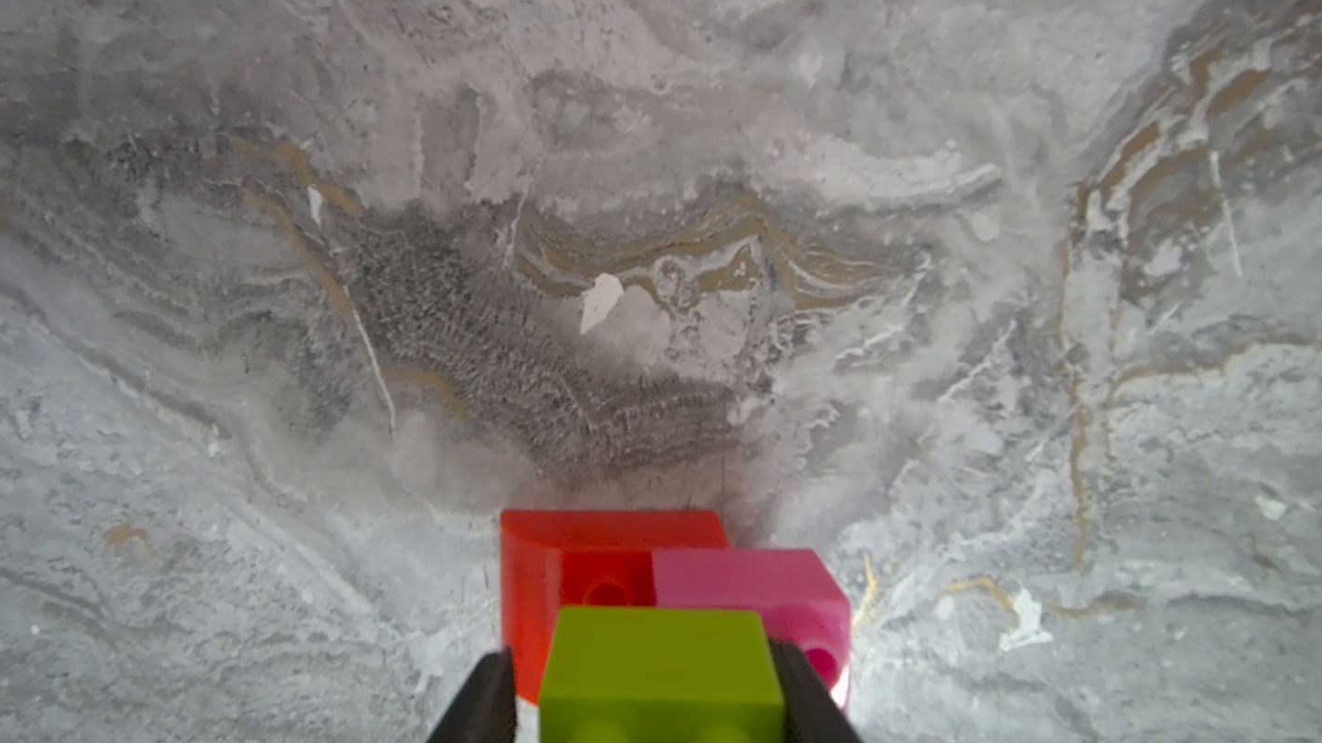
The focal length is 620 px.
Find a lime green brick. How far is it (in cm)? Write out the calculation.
Position in the image: (662, 696)
Edge pixels: (540, 735), (782, 735)
Apparent size = 782 - 540 = 242 px
Physical size: about 2.8 cm
Depth = focal length * physical size / apparent size = 620 * 2.8 / 242 = 7.2 cm
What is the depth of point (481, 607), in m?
0.136
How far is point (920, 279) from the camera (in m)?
0.131
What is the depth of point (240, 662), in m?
0.137
